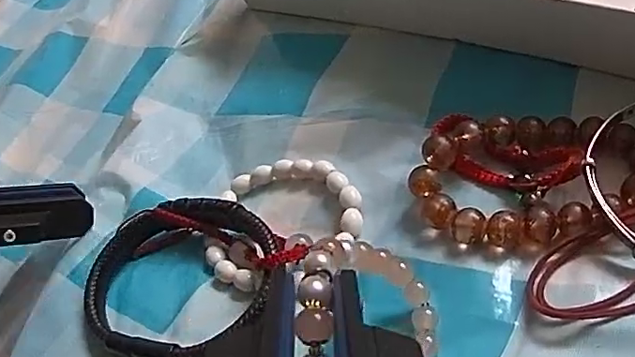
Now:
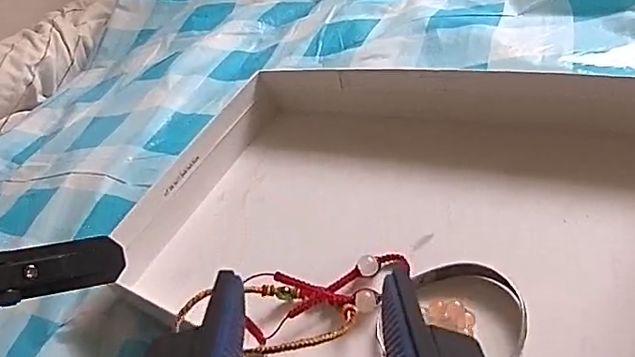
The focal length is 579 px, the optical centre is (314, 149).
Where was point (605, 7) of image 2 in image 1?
out of view
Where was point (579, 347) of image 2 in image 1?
out of view
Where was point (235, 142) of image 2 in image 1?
out of view
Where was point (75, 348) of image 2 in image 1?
[203, 58]
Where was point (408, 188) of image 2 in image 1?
out of view
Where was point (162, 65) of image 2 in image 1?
out of view
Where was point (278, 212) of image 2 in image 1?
out of view
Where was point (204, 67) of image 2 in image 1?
out of view
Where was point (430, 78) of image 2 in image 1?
out of view
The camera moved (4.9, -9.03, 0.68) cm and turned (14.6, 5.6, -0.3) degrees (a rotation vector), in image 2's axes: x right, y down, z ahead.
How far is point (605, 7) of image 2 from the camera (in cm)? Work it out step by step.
In image 1: out of view, so can't triangulate
Depth ≈ 36.5 cm
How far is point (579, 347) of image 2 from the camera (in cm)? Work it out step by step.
In image 1: out of view, so can't triangulate
Depth ≈ 19.9 cm
